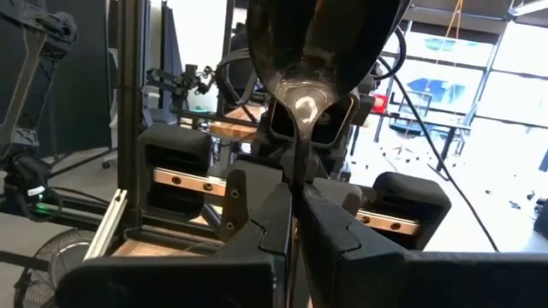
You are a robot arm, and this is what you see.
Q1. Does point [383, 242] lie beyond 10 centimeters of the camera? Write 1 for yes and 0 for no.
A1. 0

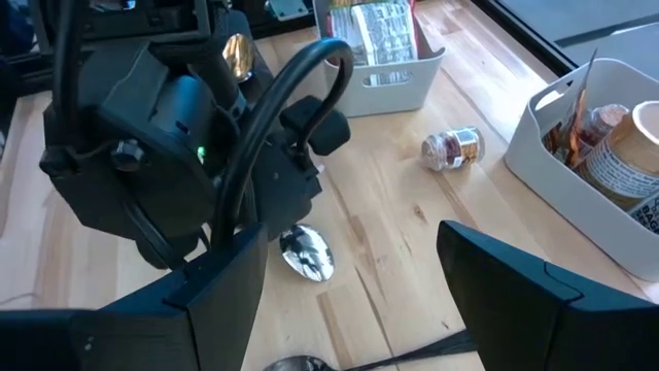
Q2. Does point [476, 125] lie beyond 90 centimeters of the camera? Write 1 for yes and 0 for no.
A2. 0

